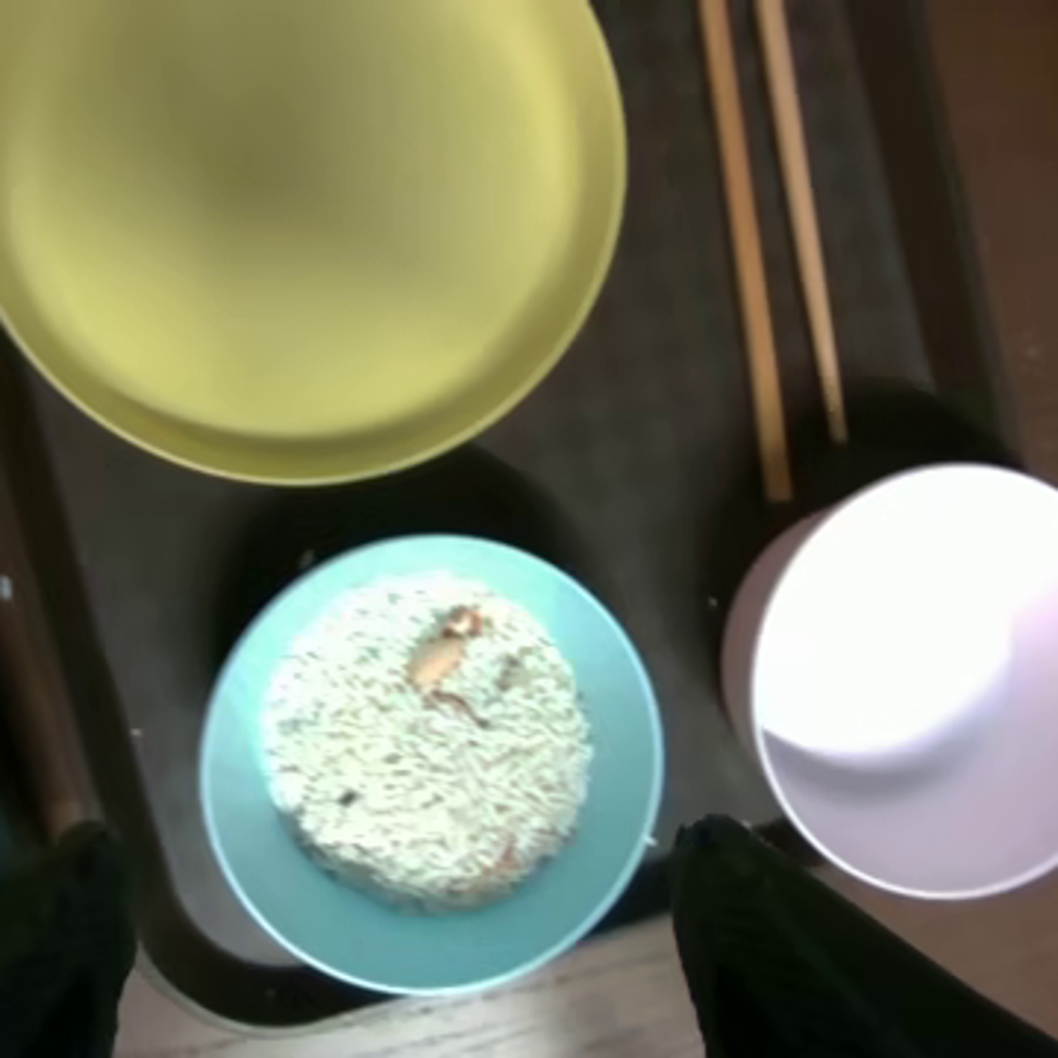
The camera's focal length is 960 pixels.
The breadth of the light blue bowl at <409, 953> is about 5 inches.
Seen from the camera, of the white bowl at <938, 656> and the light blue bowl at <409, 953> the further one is the white bowl.
